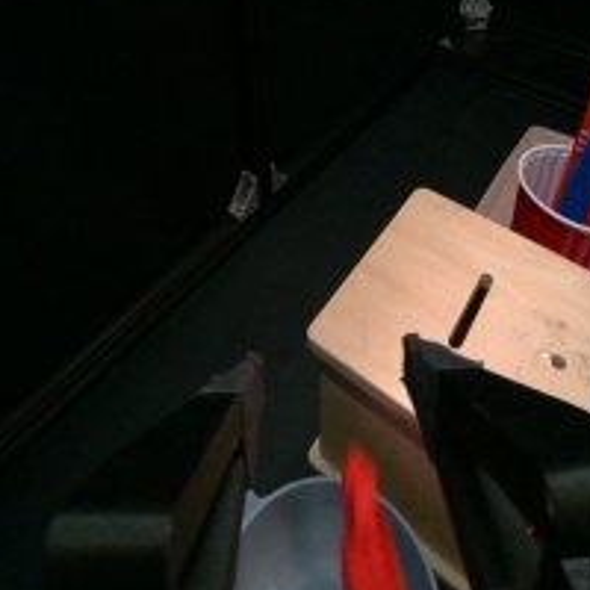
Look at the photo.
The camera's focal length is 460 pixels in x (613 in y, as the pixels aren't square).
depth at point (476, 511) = 4.3 inches
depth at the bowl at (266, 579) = 12.0 inches
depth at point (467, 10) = 30.6 inches
